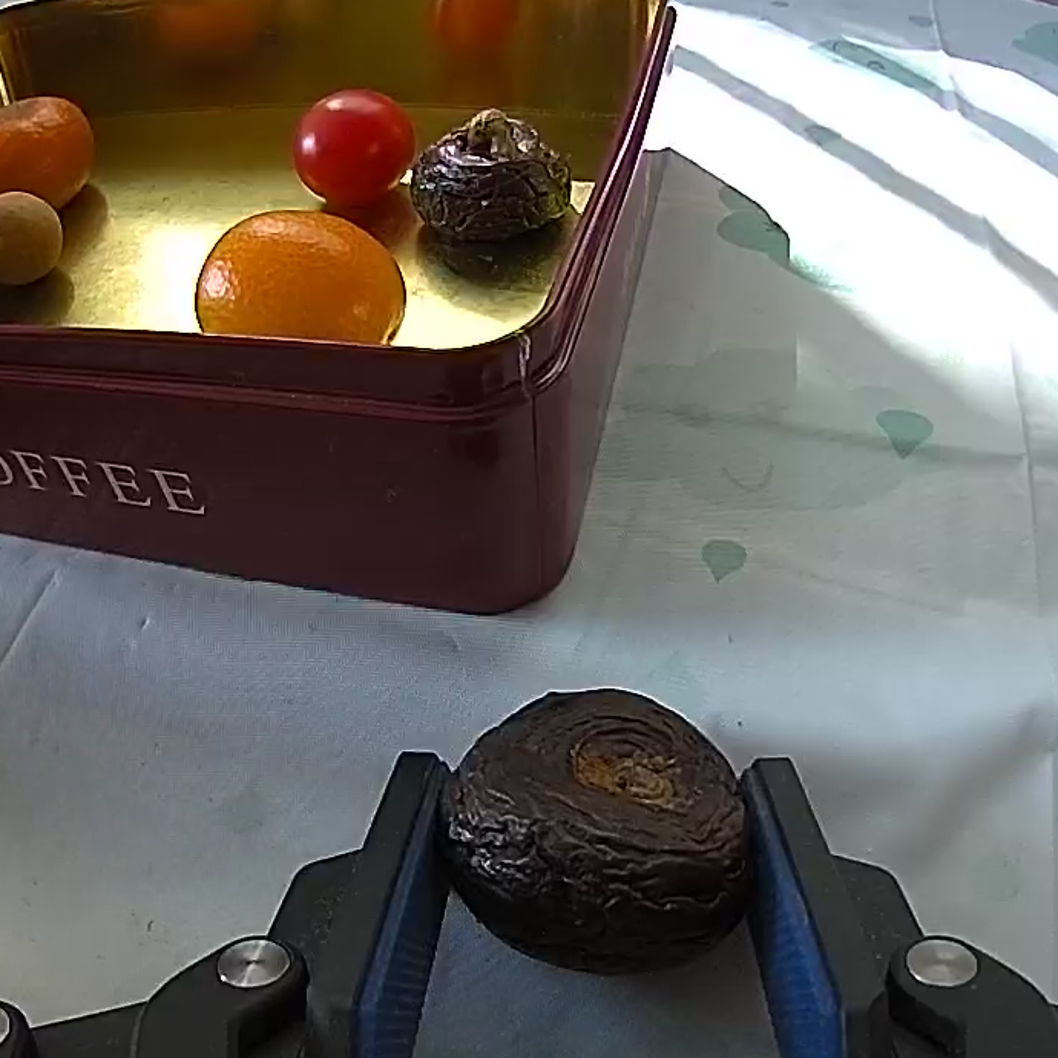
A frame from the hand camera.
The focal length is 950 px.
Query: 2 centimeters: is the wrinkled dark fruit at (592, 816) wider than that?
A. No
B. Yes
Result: B. Yes
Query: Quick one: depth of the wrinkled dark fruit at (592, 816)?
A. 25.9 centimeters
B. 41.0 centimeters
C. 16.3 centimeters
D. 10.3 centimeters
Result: D. 10.3 centimeters
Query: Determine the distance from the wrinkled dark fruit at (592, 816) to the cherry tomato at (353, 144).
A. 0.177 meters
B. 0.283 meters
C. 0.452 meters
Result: A. 0.177 meters
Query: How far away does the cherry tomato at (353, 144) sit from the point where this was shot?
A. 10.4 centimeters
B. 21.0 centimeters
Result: B. 21.0 centimeters
